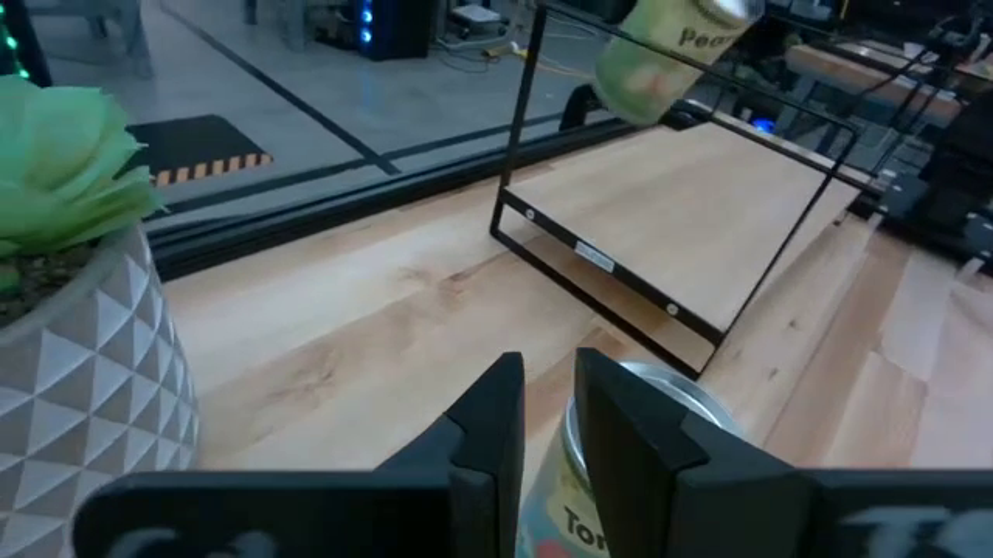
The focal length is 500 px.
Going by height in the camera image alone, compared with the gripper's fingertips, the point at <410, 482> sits lower.
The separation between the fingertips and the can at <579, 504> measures 0.081 meters.
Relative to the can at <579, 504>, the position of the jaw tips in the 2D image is higher.
